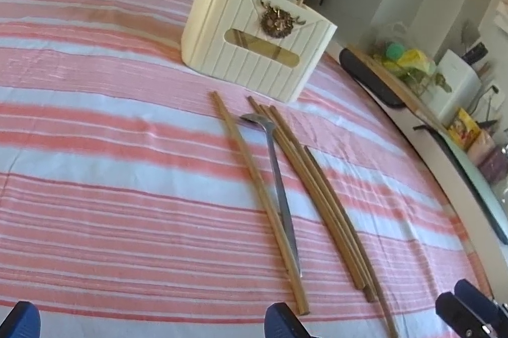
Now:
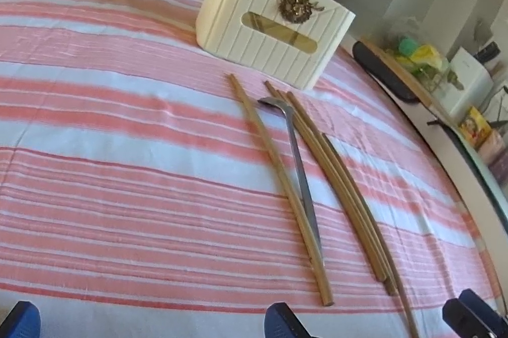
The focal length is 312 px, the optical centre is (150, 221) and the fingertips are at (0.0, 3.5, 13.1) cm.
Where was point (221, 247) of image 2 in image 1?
[200, 263]
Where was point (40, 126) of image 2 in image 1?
[31, 151]
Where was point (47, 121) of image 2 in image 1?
[38, 146]
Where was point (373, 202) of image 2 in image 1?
[355, 211]
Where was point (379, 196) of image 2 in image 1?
[361, 205]
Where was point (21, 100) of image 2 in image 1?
[13, 125]
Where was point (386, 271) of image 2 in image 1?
[365, 279]
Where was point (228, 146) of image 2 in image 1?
[209, 165]
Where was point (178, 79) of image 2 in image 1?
[163, 99]
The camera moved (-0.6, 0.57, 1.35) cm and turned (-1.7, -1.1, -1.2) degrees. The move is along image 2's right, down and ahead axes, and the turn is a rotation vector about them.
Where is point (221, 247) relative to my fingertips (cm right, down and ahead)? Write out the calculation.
In image 1: (200, 263)
Lens distortion: small
Without the rotation = (200, 263) rotated by (1.7, 1.1, 1.2) degrees = (205, 255)
Parallax in x = 205 - 221 = -16 px
Pixels from centre = 205 - 150 = 55 px
Depth = (focal length · move right - pixels from centre · move ahead) / parallax = (312 · (-0.6) - 55 · 1.35) / (-16) = (-187.2 - 74.25) / (-16) = -261.45 / (-16) = 16.3 cm
Right of the camera = (x - centre x) · depth / focal length = (221 - 150) · 16.3 / 312 = 3.7 cm
Down from the camera = (y - centre y) · depth / focal length = (247 - 221) · 16.3 / 312 = 1.4 cm
Offset = (right, down, depth) - fingertips = (3.7, 1.4, 16.3) - (0.0, 3.5, 13.1) = (3.7, -2.1, 3.2) cm
Between the fingers? no
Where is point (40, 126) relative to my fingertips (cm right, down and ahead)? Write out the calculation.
In image 1: (31, 151)
Lens distortion: too large to triangulate
Estimated depth ≈ 17.9 cm
Right of the camera ≈ -6.8 cm
Down from the camera ≈ -5.9 cm
Offset = (right, down, depth) - fingertips = (-6.8, -5.9, 17.9) - (0.0, 3.5, 13.1) = (-6.8, -9.4, 4.8) cm
Between the fingers? no
